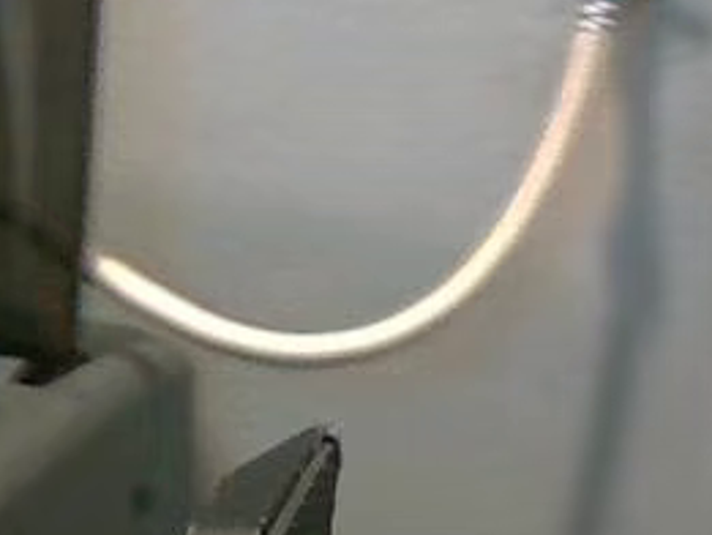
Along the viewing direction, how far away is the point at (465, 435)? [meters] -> 0.659 m
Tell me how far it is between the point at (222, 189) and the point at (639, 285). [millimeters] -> 255 mm
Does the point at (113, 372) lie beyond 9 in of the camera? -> yes
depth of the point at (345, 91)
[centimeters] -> 65.6 cm
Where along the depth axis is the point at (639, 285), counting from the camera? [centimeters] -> 62.9 cm
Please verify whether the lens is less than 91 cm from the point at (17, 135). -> yes
